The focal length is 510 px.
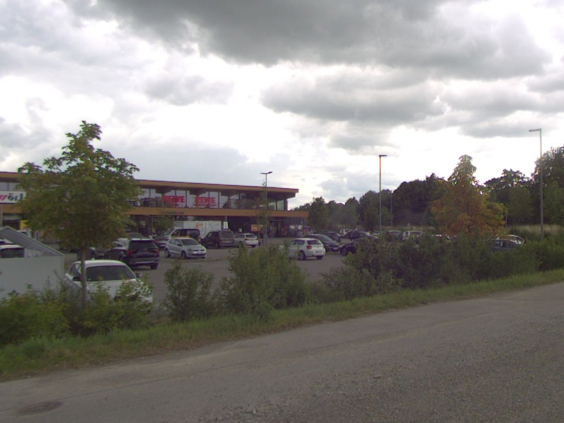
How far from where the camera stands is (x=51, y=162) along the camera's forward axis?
38.6 feet

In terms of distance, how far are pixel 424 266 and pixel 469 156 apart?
789cm

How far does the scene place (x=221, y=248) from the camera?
160 feet

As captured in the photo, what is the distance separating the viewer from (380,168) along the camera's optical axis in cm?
4499

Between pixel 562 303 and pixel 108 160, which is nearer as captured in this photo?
pixel 562 303

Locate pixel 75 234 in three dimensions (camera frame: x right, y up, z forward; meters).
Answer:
(-4.49, -0.49, 11.87)

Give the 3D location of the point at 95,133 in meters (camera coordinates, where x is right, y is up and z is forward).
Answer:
(-4.21, 1.70, 12.21)

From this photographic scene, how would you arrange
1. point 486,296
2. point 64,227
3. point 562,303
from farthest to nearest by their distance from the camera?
point 64,227 → point 486,296 → point 562,303

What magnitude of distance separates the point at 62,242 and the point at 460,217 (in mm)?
14051

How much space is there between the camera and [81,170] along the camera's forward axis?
11612mm

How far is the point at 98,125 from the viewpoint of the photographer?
481 inches

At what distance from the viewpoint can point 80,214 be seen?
38.5ft

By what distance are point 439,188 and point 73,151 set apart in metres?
14.4

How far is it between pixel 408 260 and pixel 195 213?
189ft

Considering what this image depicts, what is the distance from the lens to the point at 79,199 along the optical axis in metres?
11.1

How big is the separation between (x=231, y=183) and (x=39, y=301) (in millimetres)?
70957

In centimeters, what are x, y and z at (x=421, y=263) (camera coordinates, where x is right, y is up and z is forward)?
(424, -154, 1522)

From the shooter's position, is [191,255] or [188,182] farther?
[188,182]

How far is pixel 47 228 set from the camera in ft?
40.8

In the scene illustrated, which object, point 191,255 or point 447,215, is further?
point 191,255

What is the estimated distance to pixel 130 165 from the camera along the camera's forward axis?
11.9 metres

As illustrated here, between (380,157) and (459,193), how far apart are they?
83.0 ft

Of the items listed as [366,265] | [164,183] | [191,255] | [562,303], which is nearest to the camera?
[562,303]
